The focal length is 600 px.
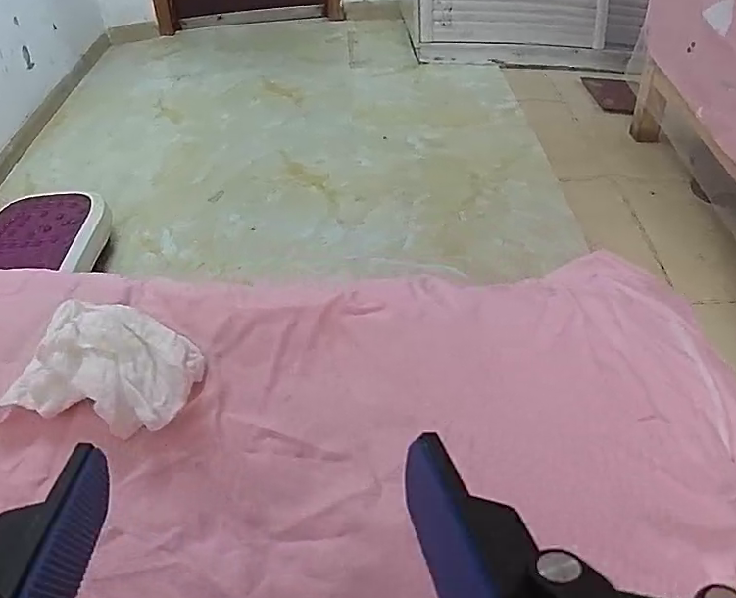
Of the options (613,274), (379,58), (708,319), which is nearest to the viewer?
(613,274)

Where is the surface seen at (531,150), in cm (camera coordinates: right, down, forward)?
(53.0, -46.1, 182.1)

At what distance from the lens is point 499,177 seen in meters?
1.715

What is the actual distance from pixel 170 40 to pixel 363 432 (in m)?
2.878

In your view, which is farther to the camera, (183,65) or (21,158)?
(183,65)

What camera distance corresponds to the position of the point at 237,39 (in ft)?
8.396

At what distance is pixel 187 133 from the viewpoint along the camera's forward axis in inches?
76.53

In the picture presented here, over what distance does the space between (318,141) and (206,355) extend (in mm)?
1710

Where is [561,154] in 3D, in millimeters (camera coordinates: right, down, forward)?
(623, -448, 1803)

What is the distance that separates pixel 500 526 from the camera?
92 mm

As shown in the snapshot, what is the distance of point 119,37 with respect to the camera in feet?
8.746

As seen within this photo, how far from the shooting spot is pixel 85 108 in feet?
7.054

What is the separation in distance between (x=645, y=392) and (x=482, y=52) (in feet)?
7.605

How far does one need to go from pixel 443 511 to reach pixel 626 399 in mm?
156

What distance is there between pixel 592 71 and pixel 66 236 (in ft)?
6.800

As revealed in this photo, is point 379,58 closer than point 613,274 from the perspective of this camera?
No

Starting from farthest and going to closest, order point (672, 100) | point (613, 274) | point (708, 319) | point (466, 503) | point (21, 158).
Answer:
point (21, 158) > point (672, 100) > point (708, 319) > point (613, 274) > point (466, 503)

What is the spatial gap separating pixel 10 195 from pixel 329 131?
3.593 ft

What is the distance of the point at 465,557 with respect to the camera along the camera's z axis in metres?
0.088

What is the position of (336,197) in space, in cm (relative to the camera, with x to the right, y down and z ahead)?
(-8.3, -28.1, 165.3)

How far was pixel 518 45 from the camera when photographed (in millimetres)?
2258

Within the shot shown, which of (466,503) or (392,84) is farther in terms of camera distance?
(392,84)

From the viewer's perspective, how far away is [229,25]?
106.71 inches
